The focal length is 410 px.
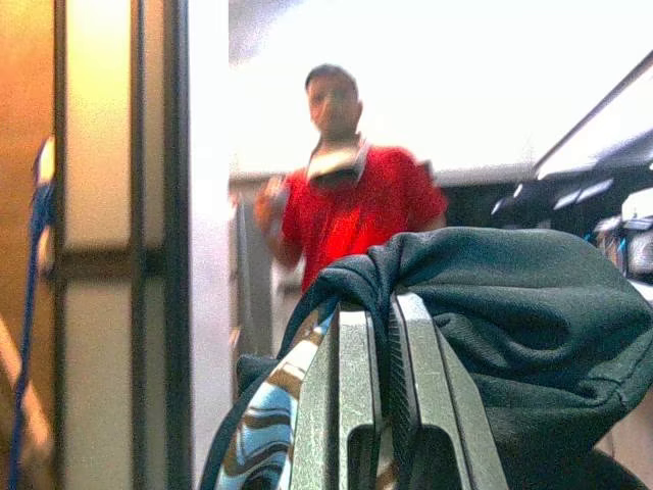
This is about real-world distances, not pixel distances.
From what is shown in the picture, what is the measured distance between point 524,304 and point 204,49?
3.667 ft

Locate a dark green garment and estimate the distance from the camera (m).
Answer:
(501, 316), 0.104 m

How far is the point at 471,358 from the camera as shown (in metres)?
0.10

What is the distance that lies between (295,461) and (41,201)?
3.746 feet

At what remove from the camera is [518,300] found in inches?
4.15

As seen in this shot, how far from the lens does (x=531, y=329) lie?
0.10 m

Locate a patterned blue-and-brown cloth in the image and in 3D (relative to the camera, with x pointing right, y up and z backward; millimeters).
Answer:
(259, 433), at (-14, -40, -85)

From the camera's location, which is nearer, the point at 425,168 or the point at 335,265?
the point at 335,265

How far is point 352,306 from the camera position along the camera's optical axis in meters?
0.10

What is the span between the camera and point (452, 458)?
0.212 ft

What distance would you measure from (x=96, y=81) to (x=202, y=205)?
0.37 metres

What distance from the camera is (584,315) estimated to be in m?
0.10

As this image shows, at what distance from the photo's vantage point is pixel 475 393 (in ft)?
0.24

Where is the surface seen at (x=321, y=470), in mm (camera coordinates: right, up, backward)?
(-1, -35, -64)

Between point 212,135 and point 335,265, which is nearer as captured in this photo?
point 335,265

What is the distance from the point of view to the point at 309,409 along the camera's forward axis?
71 millimetres

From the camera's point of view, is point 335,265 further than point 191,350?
No

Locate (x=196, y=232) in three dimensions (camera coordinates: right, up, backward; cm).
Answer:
(-32.9, 2.5, -105.1)
